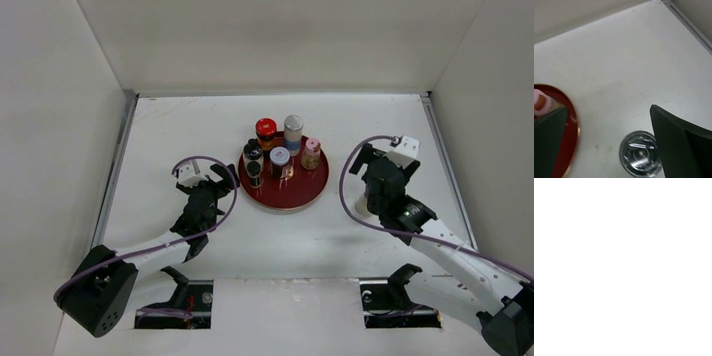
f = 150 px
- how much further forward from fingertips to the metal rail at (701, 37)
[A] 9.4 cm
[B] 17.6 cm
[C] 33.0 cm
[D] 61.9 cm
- [C]
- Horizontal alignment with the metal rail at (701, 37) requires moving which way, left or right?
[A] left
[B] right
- [B]
